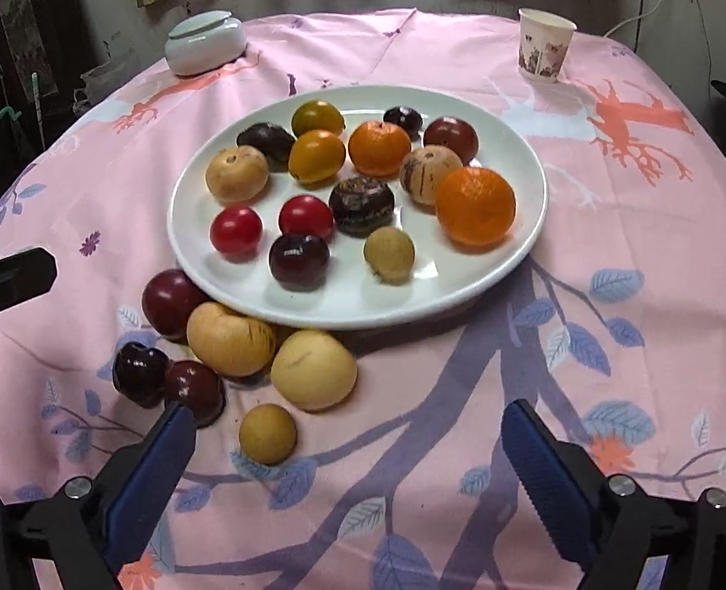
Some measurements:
Prompt: What's the distance from my viewpoint to the greenish-yellow fruit at (317,118)? Report lengths in cm.
Response: 28.4

Prompt: Check: the yellow-orange fruit at (317,156) nearer than 50 cm to camera?
Response: yes

Prompt: How far into the scene is the dark red plum at (450,137), counting from the camera? Report lengths in cm.
Response: 25.5

Prompt: From the camera's point of view, is the paper cup at (545,45) or the small tan round fruit at (388,254) farther away?
Response: paper cup

Prompt: How far from the yellow-orange fruit at (317,156) is the spot at pixel (269,303)? Report lengths in cm.
Response: 11.4

Prompt: Check whether the dark oblong fruit at (268,140) lies at a greater depth than the dark cherry-like fruit at (299,262).
Response: yes

Prompt: Find the depth of the white plate at (521,238). Report lengths in cm.
Response: 20.4

Prompt: Distance, the greenish-yellow fruit at (317,118) to the dark oblong fruit at (268,140)? Report lengths in cm.
Response: 4.4

